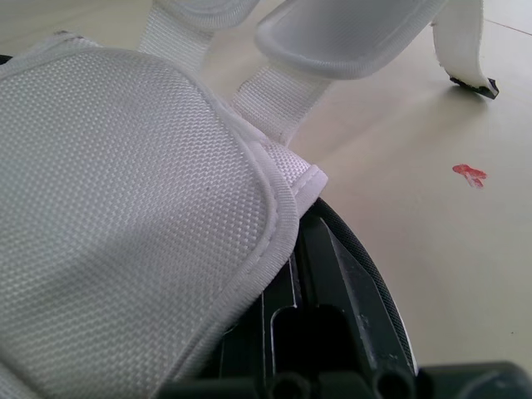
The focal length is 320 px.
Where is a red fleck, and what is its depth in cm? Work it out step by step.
Position in the image: (474, 176)
Endpoints: (453, 169), (480, 180)
Size in the image = sqrt((480 - 453)^2 + (180 - 169)^2) = 29 px
True size: about 1.1 cm
Depth = focal length * true size / size in the image = 320 * 1.1 / 29 = 12.1 cm
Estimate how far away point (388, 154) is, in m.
0.139
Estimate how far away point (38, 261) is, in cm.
6.2
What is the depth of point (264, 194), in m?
0.067
